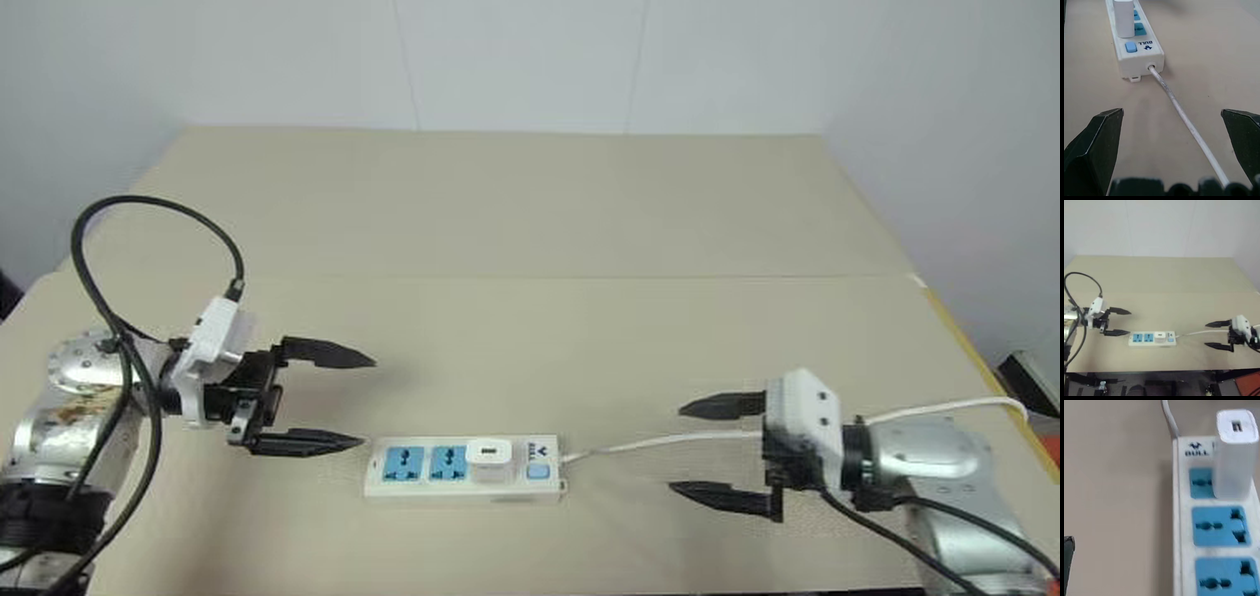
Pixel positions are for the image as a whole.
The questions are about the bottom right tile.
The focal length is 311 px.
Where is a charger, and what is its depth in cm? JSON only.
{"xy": [1236, 453], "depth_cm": 18.1}
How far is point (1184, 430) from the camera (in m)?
0.330
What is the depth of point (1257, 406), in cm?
35.4
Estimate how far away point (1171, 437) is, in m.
0.323
